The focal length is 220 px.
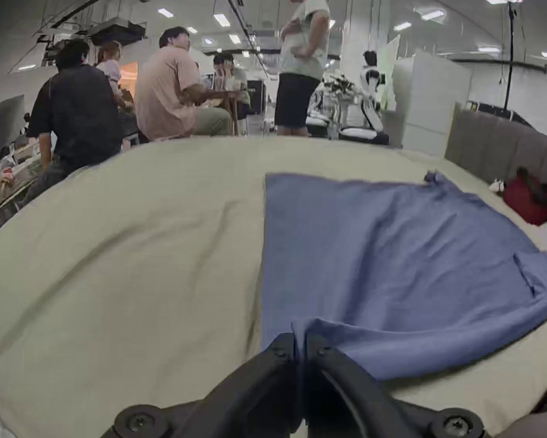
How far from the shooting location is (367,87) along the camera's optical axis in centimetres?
242.2

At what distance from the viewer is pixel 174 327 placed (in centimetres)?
16.8

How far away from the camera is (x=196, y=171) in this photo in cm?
53.5

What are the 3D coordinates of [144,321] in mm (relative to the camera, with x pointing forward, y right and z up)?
(168, -123, -91)

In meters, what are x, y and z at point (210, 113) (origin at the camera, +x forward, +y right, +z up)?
(1.472, -0.468, 0.777)

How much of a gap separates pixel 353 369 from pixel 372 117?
3314 millimetres

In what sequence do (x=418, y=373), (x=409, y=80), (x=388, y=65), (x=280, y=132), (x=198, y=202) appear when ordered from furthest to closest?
(x=388, y=65) > (x=409, y=80) > (x=280, y=132) > (x=198, y=202) > (x=418, y=373)

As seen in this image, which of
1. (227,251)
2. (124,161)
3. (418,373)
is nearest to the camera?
(418,373)

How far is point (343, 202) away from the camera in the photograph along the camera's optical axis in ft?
1.22

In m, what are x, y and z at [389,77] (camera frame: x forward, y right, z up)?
(2.898, 1.858, 2.474)

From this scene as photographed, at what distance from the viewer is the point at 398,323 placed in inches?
6.18

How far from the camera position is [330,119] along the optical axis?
3697 millimetres

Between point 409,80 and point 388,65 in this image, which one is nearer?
point 409,80

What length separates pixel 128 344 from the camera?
14.5 centimetres

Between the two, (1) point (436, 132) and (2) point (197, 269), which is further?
(1) point (436, 132)

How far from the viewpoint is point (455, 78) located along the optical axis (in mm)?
2015

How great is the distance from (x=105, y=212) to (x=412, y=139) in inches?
138.78

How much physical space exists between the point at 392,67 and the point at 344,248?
4125 millimetres

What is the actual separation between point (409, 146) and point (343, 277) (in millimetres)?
3399

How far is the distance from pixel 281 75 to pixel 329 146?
0.86 metres

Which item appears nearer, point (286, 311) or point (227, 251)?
point (286, 311)

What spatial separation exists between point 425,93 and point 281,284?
3503mm

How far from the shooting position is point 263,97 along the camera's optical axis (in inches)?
275.59
